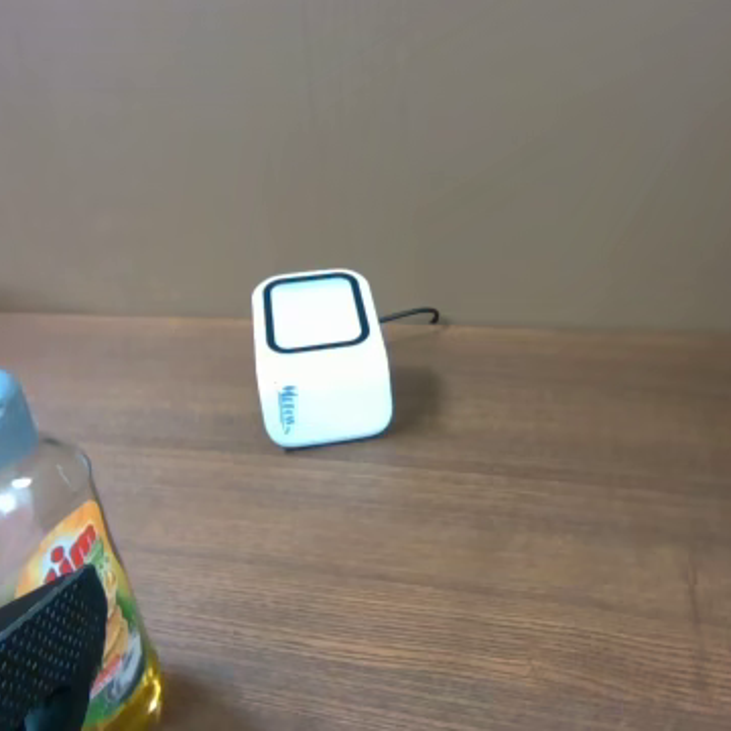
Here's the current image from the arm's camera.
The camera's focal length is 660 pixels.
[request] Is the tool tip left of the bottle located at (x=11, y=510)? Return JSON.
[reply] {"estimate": false}
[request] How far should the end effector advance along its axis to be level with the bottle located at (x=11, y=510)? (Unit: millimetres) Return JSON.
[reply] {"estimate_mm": 102}
